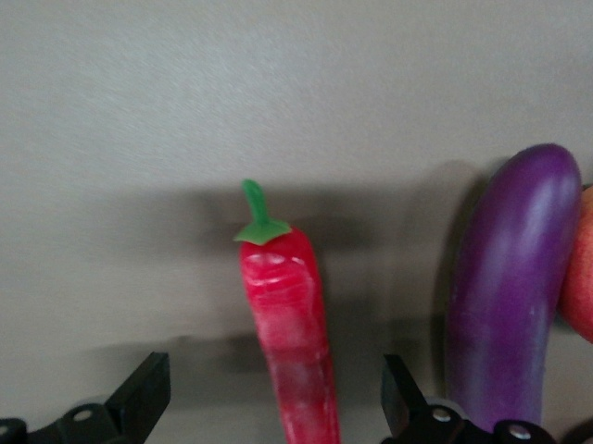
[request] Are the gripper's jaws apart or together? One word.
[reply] Apart
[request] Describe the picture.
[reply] A red chili pepper lies between two black gripper fingers on a plain light surface, with a purple eggplant and part of a reddish round object at the right.
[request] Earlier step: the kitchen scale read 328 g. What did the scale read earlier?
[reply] 328 g
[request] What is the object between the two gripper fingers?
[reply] It is a red chili pepper with a green stem.
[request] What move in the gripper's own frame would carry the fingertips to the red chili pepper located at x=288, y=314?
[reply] 0.6 centimetres right, 3.0 centimetres up and 2.3 centimetres back, gripper frame.
